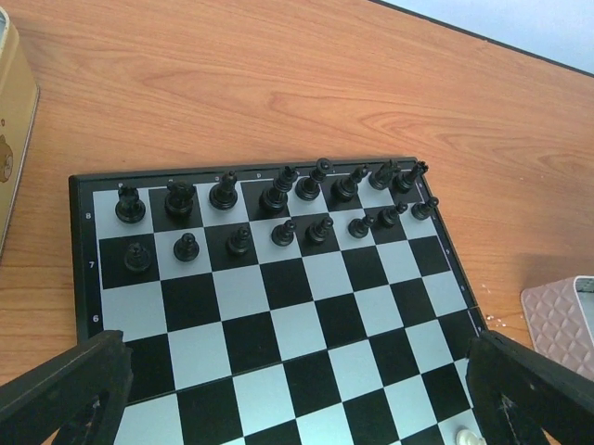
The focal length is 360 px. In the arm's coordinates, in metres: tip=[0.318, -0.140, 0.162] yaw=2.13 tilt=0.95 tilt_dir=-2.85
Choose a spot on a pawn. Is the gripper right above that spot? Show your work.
Pawn: at (421, 210)
Going straight down, the gripper lands at: (220, 383)
Offset right in the image ~ 0.150 m
Offset up in the image ~ 0.133 m
Image right, in the arm's axes = (cos(yaw), sin(yaw)) = (cos(2.13), sin(2.13)) = (-0.531, 0.848)
Image up, in the arm's axes = (-sin(yaw), cos(yaw)) = (-0.848, -0.531)
Move = offset right * image right + offset up * image up = 0.150 * (-0.531, 0.848) + 0.133 * (-0.848, -0.531) = (-0.192, 0.057) m
New position = tip + move = (0.318, -0.140) + (-0.192, 0.057) = (0.126, -0.083) m
Distance to move = sqrt((-0.192)**2 + 0.057**2) = 0.200 m
Lined up (within 0.02 m)? 0.200 >= 0.02, so no
